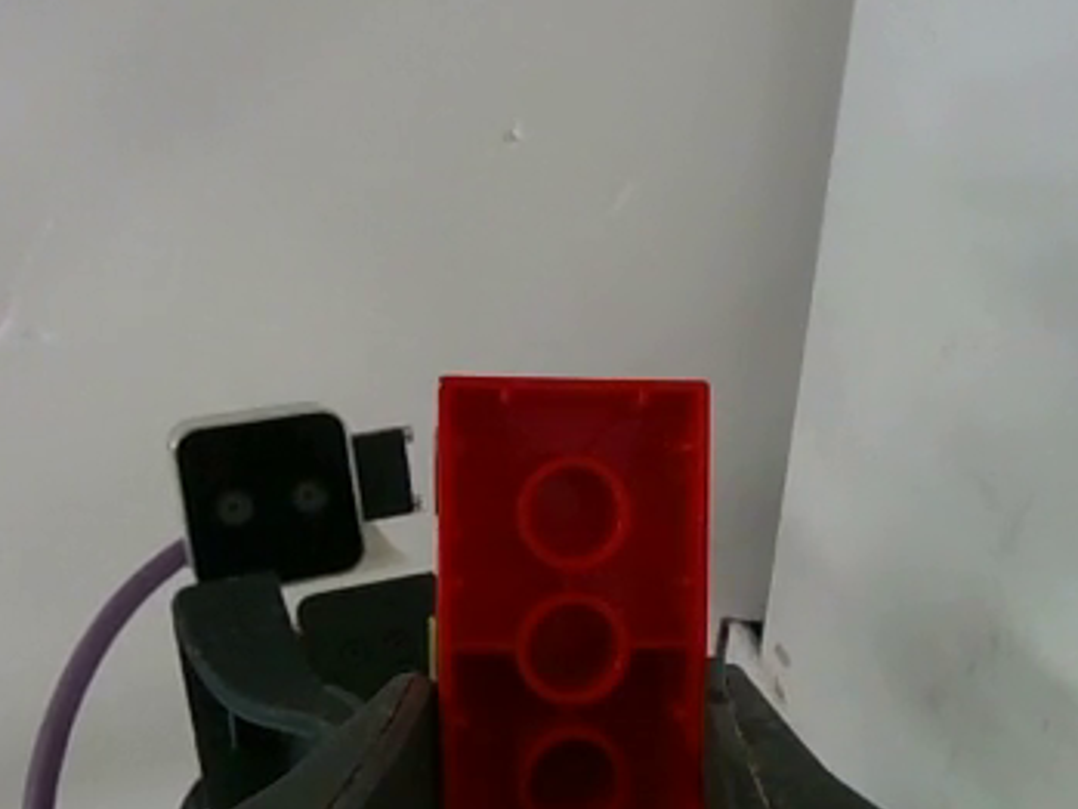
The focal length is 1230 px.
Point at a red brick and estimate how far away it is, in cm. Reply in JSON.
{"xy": [576, 649], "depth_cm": 13.9}
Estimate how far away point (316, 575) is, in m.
0.31
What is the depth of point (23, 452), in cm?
68.3
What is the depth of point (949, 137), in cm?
46.4
